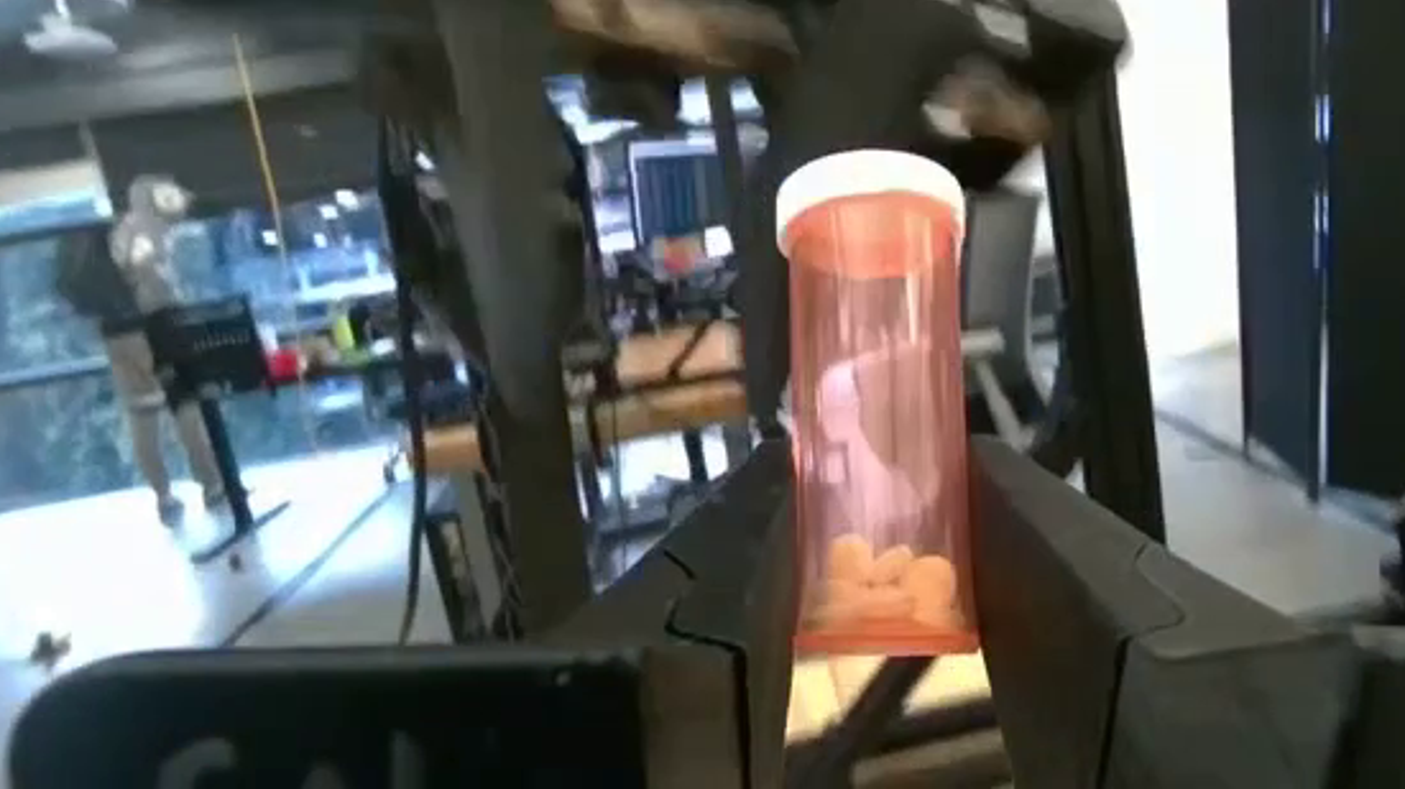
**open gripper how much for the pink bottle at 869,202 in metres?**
~0.021 meters

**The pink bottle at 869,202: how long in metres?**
~0.061 meters

